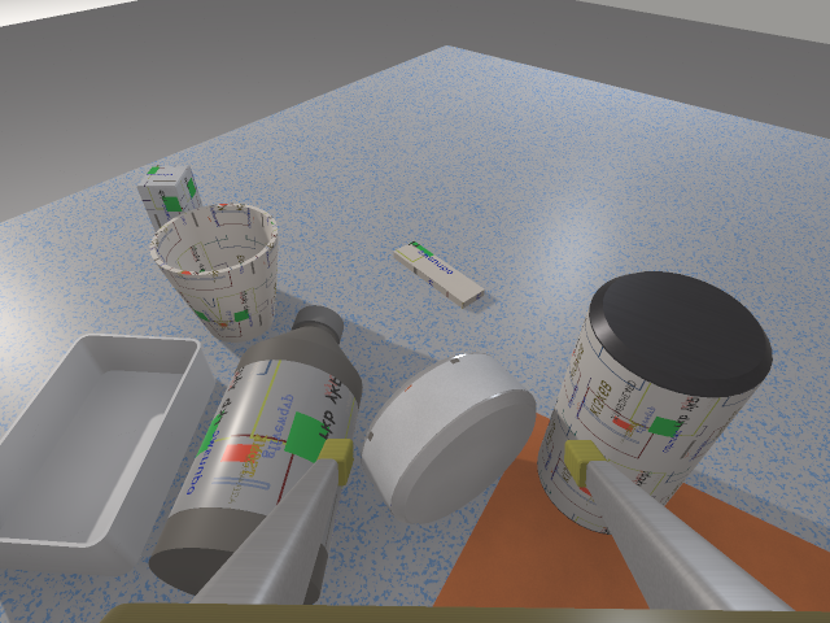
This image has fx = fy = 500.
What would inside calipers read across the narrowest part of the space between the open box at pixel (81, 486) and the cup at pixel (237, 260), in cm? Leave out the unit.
2
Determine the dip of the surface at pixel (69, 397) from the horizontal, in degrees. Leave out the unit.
90
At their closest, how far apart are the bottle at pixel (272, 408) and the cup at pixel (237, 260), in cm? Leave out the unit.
3
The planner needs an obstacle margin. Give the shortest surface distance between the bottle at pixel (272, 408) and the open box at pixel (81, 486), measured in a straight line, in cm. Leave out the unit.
3
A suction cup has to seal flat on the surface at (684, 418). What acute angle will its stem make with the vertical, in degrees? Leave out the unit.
90
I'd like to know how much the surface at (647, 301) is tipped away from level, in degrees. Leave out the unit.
0
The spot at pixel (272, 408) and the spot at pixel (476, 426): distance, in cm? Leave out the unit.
9
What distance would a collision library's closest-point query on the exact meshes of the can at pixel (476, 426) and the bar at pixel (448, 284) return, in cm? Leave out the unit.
11
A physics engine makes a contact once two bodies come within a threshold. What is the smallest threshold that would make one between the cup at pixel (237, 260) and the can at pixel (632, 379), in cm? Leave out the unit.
18
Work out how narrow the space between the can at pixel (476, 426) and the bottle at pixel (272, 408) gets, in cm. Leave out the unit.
1
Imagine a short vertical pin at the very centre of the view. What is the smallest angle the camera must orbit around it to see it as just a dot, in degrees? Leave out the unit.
46
